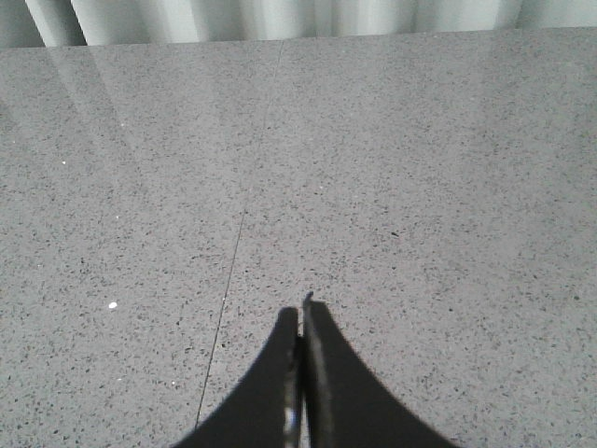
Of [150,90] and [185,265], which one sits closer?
[185,265]

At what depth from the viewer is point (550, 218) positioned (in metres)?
0.357

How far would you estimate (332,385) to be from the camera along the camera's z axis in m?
0.077

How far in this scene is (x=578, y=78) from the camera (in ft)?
1.636

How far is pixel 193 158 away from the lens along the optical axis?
44.5cm

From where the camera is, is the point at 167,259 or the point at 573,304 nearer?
the point at 573,304

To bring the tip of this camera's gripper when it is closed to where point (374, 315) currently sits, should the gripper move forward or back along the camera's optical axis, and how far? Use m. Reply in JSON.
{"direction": "forward", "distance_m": 0.190}

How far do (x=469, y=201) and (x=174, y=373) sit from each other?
260 mm

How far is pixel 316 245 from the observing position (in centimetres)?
35.5

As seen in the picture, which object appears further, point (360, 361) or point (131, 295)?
point (131, 295)

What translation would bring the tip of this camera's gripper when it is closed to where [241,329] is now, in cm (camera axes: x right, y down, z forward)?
(-3.9, 4.6, 18.9)

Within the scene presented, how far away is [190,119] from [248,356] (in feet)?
0.961

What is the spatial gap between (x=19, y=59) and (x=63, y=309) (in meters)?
0.466

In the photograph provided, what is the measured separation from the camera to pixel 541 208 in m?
0.366

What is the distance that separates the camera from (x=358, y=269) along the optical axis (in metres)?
0.335

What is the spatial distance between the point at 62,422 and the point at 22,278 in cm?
12.9

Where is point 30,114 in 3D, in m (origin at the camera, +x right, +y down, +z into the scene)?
(-0.300, -0.112, 0.525)

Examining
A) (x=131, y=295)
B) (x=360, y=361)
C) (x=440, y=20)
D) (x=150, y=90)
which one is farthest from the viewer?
(x=440, y=20)

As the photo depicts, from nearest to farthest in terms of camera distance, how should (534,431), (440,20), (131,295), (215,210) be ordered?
(534,431), (131,295), (215,210), (440,20)

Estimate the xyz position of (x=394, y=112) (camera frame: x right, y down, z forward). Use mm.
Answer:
(102, -105, 478)

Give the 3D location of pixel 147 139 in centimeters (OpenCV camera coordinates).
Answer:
(-15.1, -7.5, 47.3)

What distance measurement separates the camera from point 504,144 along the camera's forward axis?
428mm

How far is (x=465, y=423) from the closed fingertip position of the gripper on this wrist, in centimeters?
18.5

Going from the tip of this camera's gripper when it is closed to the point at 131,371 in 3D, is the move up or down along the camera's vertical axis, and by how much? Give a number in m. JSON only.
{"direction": "down", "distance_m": 0.067}

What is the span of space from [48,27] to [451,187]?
58.7 centimetres

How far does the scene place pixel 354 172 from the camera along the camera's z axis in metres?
0.414

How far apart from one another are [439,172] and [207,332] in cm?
24.0
